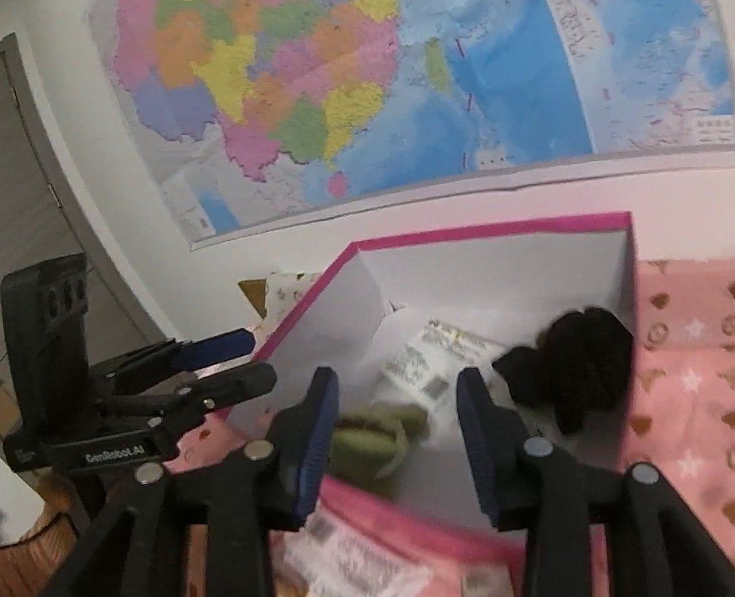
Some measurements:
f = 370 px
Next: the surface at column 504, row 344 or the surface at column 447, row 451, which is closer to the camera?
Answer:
The surface at column 447, row 451.
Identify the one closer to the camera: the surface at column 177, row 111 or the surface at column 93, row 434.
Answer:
The surface at column 93, row 434.
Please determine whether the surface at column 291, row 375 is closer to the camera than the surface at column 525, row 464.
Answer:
No.
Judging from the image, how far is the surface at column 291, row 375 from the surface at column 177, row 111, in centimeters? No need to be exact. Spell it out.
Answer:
Forty-six centimetres.
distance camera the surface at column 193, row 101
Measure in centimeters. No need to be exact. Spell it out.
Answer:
Forty-six centimetres.
